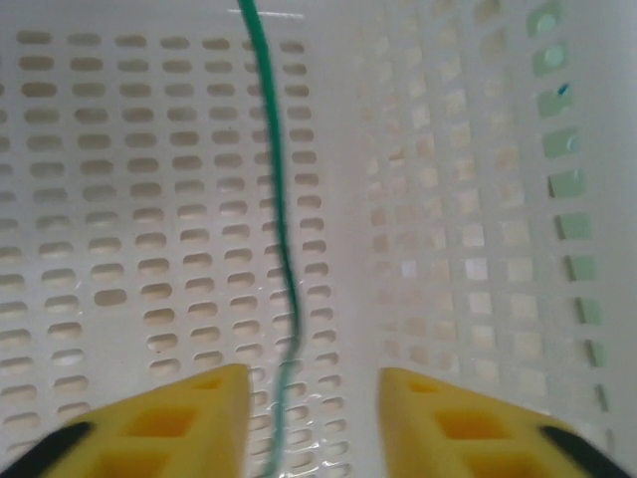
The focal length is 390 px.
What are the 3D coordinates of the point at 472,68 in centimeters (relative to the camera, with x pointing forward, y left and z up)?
(12.1, -5.0, 5.4)

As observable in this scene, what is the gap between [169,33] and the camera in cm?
14.9

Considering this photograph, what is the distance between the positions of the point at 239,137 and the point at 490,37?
0.094 m

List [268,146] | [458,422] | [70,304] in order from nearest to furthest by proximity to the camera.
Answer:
[458,422], [70,304], [268,146]

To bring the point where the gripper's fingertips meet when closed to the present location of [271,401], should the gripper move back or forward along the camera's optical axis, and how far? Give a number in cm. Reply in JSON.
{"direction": "forward", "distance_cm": 6.3}

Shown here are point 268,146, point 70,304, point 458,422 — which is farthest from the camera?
point 268,146

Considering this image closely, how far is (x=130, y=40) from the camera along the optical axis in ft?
0.478

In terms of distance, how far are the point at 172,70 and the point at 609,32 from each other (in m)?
0.138

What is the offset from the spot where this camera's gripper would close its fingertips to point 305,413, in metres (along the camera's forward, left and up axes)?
(0.068, 0.004, -0.037)

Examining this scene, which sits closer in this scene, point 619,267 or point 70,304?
point 619,267

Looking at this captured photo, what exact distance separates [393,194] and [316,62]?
0.066 m

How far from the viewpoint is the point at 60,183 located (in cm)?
13.7

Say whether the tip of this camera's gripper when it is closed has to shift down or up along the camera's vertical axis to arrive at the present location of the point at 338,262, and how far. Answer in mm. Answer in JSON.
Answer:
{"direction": "up", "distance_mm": 26}

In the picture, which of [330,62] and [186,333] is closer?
[186,333]

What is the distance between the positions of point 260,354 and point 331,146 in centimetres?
9.2

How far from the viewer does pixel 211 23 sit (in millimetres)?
153

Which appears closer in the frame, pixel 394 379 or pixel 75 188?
pixel 394 379

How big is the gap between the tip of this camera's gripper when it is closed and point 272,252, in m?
0.074

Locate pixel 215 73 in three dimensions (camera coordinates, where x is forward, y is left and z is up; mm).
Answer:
(155, 38, 67)

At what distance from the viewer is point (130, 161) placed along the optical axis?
14.5 cm

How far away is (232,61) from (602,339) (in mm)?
154

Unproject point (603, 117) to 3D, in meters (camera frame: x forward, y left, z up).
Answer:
(0.088, -0.066, 0.029)

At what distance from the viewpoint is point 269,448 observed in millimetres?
156

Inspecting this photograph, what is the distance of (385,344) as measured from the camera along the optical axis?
7.00 inches

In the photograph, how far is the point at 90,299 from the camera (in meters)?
0.139

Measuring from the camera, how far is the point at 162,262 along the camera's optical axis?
0.147 m

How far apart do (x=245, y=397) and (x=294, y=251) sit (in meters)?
0.080
